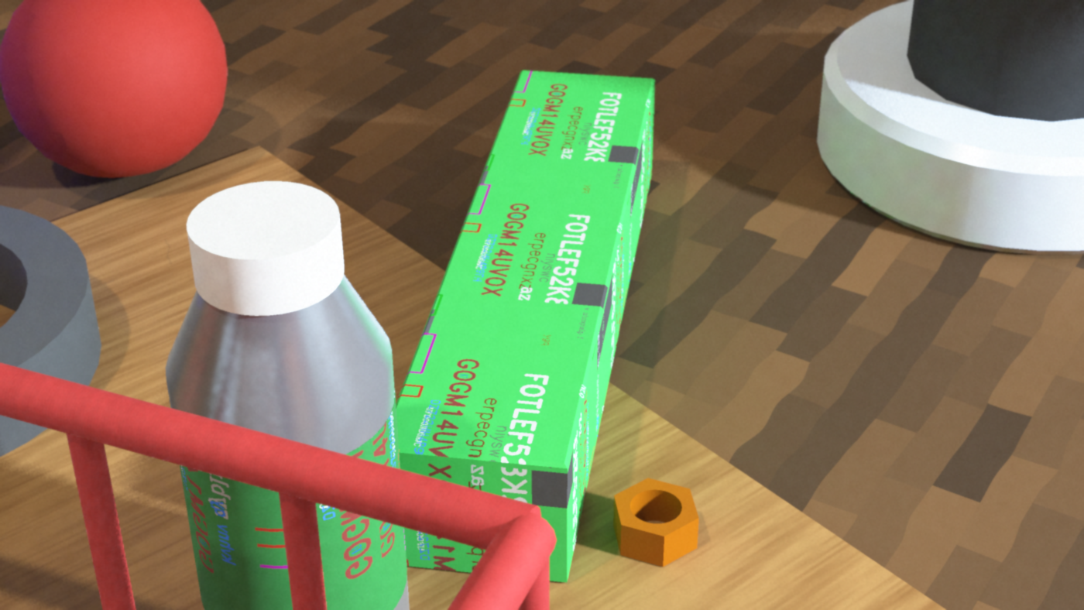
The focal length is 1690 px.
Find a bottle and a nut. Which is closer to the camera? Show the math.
Bottle: at (286, 380), depth ≈ 33.3 cm
Nut: at (653, 536), depth ≈ 40.8 cm
Depths: 33.3 < 40.8
Closer: bottle
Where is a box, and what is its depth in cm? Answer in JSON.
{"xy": [532, 308], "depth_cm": 44.0}
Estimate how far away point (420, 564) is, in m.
0.41
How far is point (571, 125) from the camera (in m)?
0.53
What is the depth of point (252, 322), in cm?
33.1
